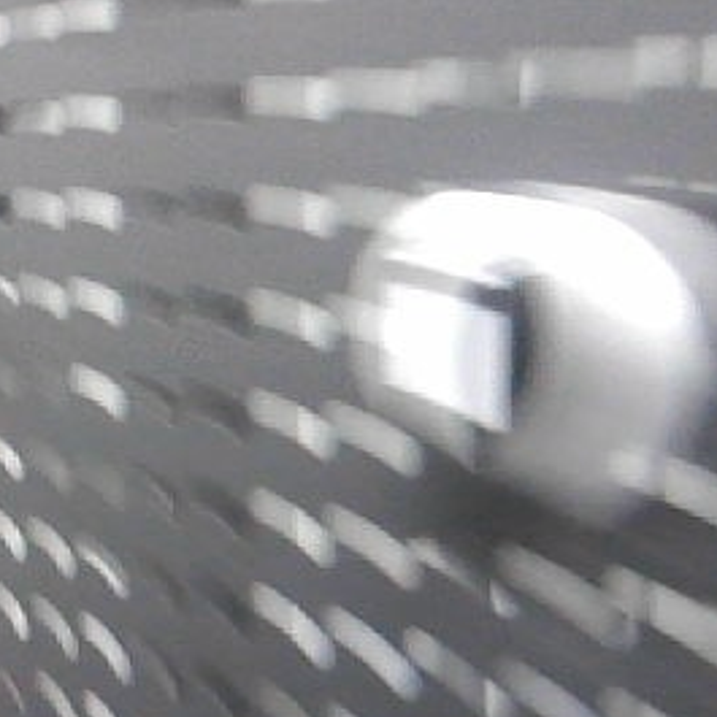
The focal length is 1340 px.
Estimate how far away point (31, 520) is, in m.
0.265
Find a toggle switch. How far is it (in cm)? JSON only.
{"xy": [556, 347], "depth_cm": 15.4}
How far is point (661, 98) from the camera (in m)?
0.148
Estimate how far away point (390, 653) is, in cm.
20.5
